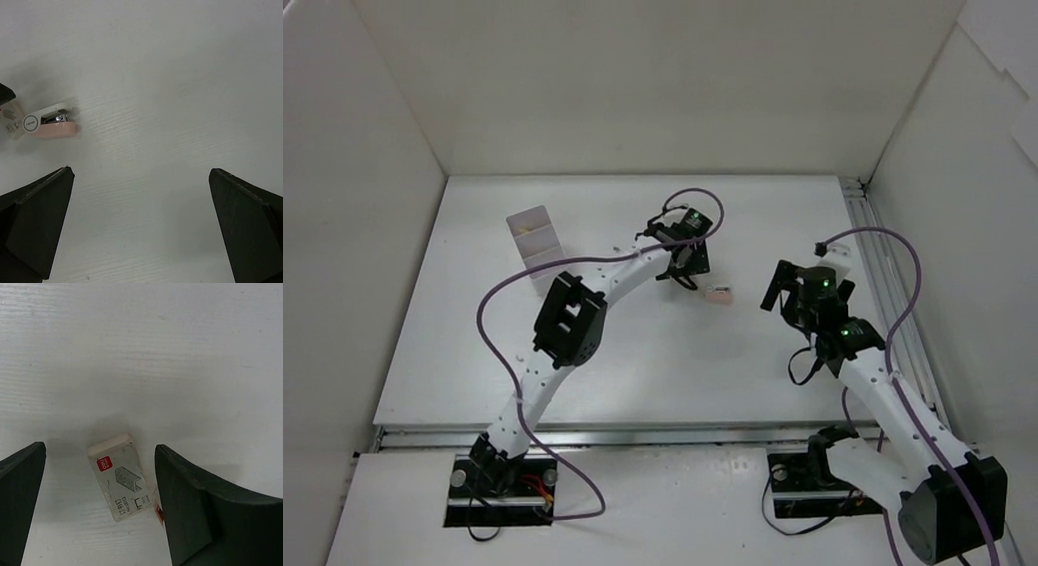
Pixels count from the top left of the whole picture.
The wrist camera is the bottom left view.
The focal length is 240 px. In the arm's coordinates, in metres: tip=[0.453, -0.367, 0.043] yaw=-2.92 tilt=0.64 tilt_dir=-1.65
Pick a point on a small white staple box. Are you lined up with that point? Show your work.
Small white staple box: pixel (119, 478)
Where the gripper would land if it went straight down: (97, 445)
Gap right in the picture ≈ 0.014 m
Gap up in the picture ≈ -0.022 m
Picture right, in the arm's axes = (cos(yaw), sin(yaw)) = (cos(-2.92), sin(-2.92)) = (-0.976, -0.220)
Picture up, in the arm's axes = (-sin(yaw), cos(yaw)) = (0.220, -0.976)
Move = gap right × picture right + gap up × picture up = 0.014 × (-0.976, -0.220) + (-0.022) × (0.220, -0.976) = (-0.019, 0.018) m
New position = tip + move = (0.453, -0.367) + (-0.019, 0.018) = (0.434, -0.349) m
Length of the move = √((-0.019)² + 0.018²) = 0.026 m
Lined up (within 0.02 m)? 0.026 ≥ 0.02, so no
